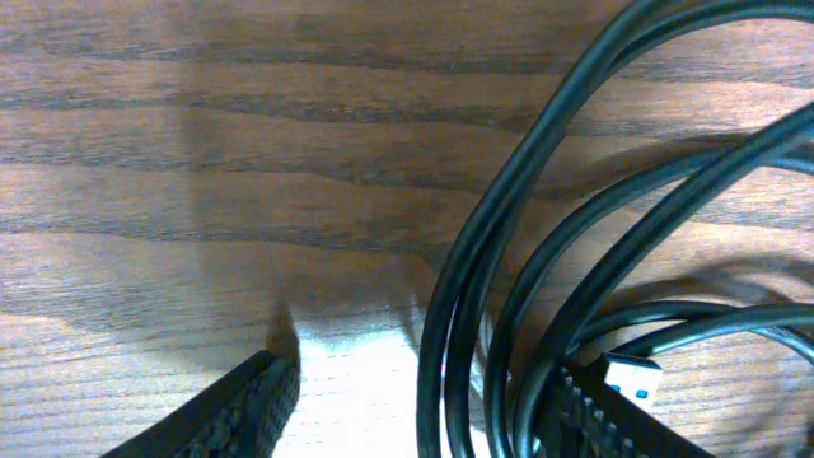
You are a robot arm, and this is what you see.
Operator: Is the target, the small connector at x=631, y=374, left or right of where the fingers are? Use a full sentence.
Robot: Aligning the TCP with the small connector at x=631, y=374 requires a shift to the right.
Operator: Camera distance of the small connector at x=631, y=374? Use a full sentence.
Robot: Relative to the camera, the small connector at x=631, y=374 sits at a depth of 9.1 cm.
